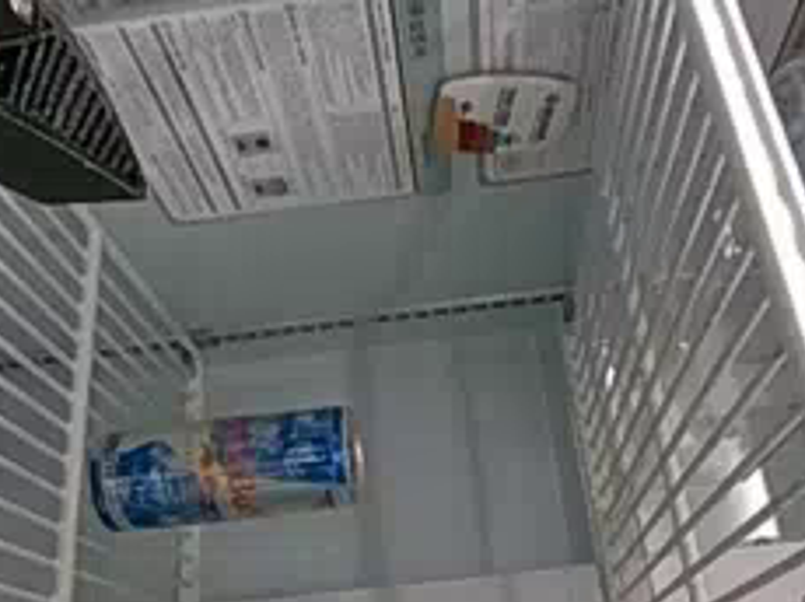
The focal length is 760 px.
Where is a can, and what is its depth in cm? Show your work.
Position in the image: (264, 463)
Edge pixels: (93, 484), (358, 455)
Apparent size = √((358 - 93)² + (484 - 455)²) = 267 px
Physical size ≈ 13.2 cm
Depth = focal length × physical size / apparent size = 760 × 13.2 / 267 = 37.6 cm
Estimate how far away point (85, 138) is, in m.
0.15
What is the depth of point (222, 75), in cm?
34.7
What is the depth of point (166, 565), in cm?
51.1
